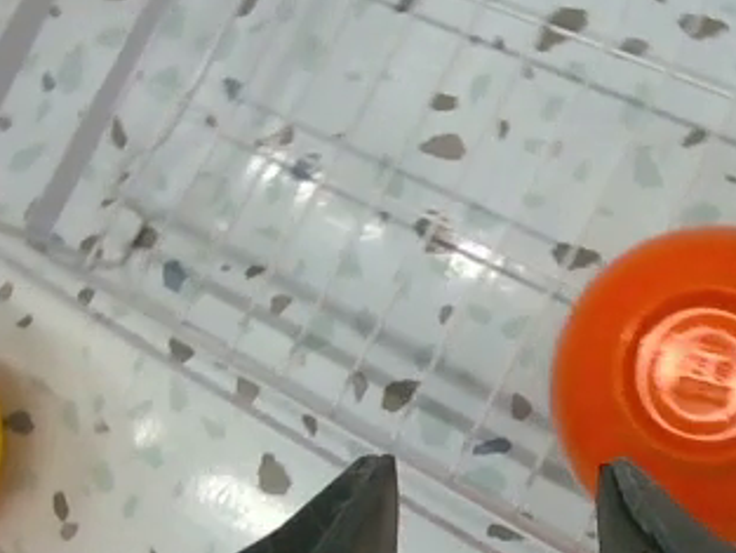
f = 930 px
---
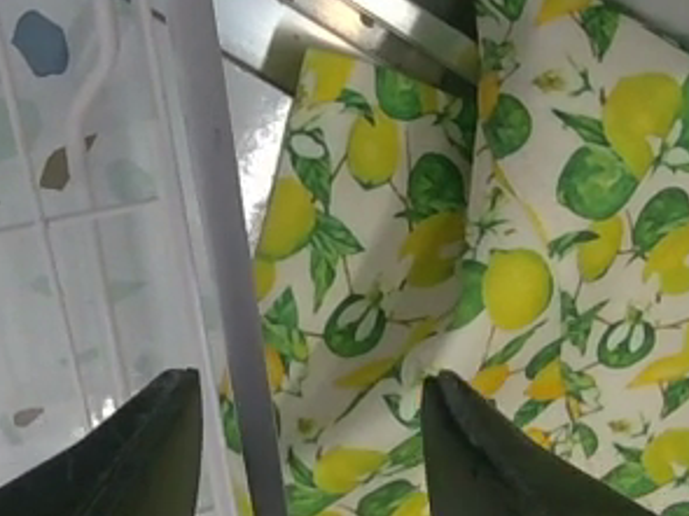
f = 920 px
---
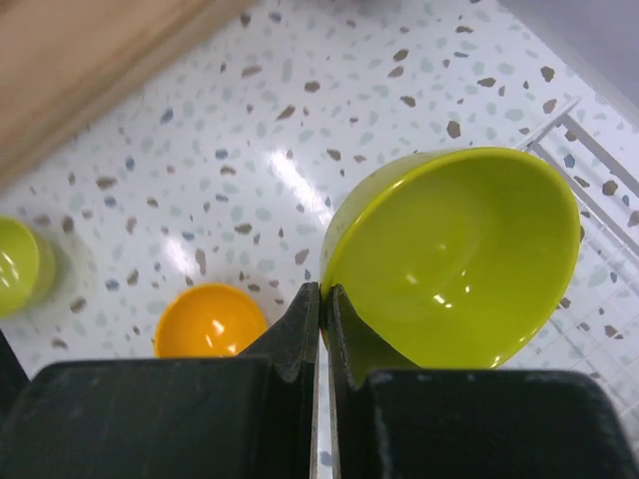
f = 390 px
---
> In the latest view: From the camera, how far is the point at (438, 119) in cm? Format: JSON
{"answer_cm": 44.9}
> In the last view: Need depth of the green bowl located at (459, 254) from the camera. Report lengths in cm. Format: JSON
{"answer_cm": 19.1}
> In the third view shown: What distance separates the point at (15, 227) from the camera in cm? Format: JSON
{"answer_cm": 41.6}
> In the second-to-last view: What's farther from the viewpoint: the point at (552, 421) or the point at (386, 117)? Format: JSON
{"answer": "point at (552, 421)"}
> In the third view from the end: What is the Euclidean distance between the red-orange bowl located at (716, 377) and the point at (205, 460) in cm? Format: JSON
{"answer_cm": 24.7}
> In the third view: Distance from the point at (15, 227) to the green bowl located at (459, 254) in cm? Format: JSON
{"answer_cm": 45.9}
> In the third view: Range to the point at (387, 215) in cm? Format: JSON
{"answer_cm": 17.1}
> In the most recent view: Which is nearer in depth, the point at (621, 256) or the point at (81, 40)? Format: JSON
{"answer": "point at (621, 256)"}
